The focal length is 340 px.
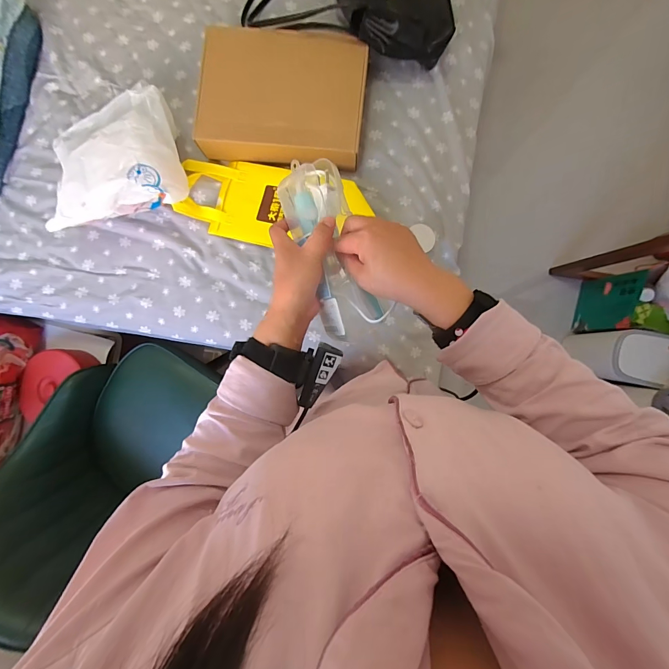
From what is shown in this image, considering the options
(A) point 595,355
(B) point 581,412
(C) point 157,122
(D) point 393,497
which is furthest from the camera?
(A) point 595,355

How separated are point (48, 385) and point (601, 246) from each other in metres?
2.01

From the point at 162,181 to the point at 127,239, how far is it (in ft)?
0.70

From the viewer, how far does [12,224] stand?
830 mm

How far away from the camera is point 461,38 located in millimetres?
795

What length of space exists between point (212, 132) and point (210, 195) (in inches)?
5.21

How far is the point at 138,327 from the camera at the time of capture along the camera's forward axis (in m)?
0.82

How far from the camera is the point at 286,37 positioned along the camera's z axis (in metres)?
0.74

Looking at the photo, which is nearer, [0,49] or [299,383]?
[299,383]

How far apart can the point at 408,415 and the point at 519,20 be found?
239.5cm

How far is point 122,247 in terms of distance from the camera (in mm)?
817

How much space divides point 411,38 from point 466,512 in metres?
0.90

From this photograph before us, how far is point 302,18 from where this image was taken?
2.522 feet

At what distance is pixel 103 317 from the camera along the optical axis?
2.687ft

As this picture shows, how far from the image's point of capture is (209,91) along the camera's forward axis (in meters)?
0.73

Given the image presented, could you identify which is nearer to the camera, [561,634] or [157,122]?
[561,634]

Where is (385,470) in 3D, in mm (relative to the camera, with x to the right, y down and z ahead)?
(30, 80, 201)

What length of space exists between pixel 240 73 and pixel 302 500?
882mm

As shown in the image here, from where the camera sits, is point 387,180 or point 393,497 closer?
point 393,497

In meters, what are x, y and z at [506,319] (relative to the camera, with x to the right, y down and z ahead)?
(0.146, -0.013, 0.289)

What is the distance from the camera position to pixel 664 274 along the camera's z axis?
3.279 feet

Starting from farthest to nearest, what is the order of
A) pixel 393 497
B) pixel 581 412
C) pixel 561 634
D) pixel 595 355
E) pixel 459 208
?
pixel 595 355, pixel 459 208, pixel 581 412, pixel 393 497, pixel 561 634

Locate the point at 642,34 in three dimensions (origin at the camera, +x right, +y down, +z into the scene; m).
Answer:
(1.299, -1.266, 1.440)
